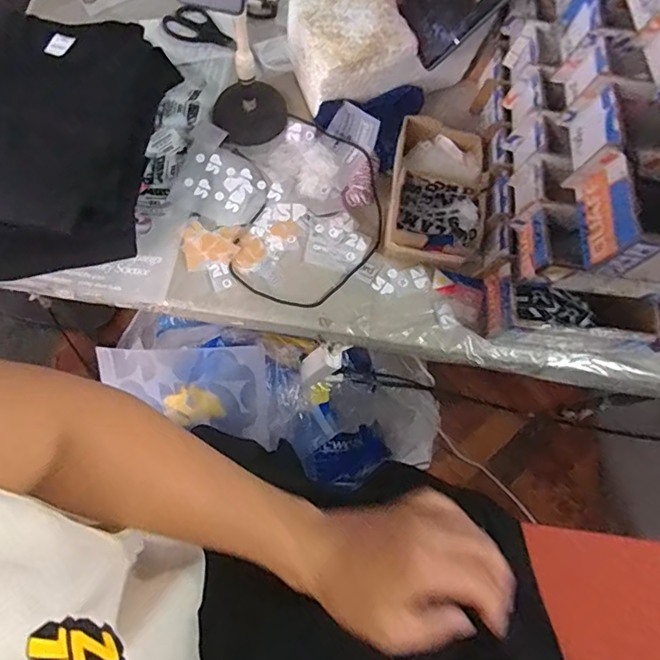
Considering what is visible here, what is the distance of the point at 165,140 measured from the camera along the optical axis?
688 mm

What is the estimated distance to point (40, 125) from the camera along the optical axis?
0.544 metres

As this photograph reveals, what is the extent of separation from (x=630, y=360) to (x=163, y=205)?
623 mm

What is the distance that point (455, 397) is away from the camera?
4.657 ft

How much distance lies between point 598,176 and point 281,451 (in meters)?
0.406

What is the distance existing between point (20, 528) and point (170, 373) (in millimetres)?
633

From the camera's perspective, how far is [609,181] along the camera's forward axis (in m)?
0.474

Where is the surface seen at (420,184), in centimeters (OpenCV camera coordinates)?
(11.4, -19.3, 66.0)

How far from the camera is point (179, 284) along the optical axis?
2.071 ft

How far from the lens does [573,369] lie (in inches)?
26.39

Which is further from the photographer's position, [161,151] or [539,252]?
[161,151]

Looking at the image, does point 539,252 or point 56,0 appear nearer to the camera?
point 539,252

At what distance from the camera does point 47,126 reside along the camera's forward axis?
1.783 ft

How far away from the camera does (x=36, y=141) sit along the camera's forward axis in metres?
0.544

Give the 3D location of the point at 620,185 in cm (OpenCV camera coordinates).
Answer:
(24.8, -12.9, 46.3)

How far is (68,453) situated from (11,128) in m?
0.451

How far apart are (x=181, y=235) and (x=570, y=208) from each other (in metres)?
0.449

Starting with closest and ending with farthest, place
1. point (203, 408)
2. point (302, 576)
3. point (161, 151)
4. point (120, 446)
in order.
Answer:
point (120, 446) → point (302, 576) → point (161, 151) → point (203, 408)

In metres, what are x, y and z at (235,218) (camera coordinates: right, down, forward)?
(-0.131, -0.155, 0.668)

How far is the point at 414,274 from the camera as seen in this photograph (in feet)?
2.200

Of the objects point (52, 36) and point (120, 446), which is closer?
point (120, 446)

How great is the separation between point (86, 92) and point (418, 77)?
44.8 cm

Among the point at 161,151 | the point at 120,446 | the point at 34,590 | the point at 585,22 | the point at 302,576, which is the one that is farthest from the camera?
the point at 161,151
